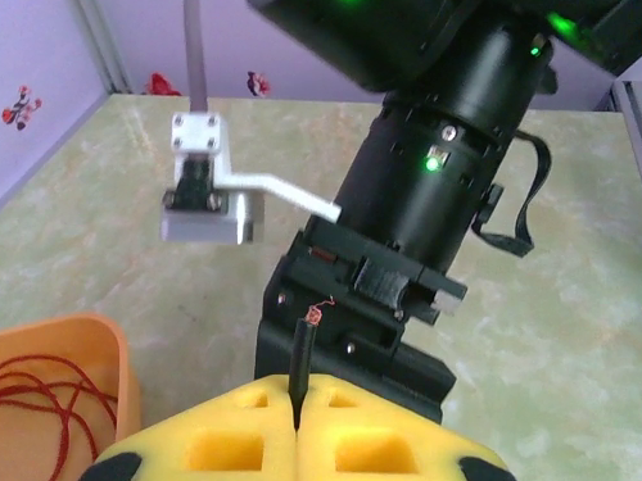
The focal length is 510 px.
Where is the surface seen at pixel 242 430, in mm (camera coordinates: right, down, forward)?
(-11, 27, 71)

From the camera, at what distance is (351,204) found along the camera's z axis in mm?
203

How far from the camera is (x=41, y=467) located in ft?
1.203

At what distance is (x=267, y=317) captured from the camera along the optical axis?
0.160 meters

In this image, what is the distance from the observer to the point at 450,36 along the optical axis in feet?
0.565

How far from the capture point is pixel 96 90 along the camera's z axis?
2.564ft

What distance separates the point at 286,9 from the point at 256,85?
642mm

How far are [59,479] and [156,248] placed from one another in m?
0.228

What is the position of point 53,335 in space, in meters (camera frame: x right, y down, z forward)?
(-0.209, 0.074, 0.384)

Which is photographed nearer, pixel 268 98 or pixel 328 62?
pixel 328 62

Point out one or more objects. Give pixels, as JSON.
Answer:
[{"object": "black cable", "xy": [303, 349]}]

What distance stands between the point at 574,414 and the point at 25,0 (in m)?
0.765

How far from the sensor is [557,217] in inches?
19.51

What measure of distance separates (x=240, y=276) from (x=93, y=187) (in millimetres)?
254

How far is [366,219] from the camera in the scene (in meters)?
0.195

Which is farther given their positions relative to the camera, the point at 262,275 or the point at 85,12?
the point at 85,12

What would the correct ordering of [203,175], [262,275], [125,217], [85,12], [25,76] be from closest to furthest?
[203,175] → [262,275] → [125,217] → [25,76] → [85,12]

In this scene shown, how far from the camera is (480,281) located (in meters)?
0.452
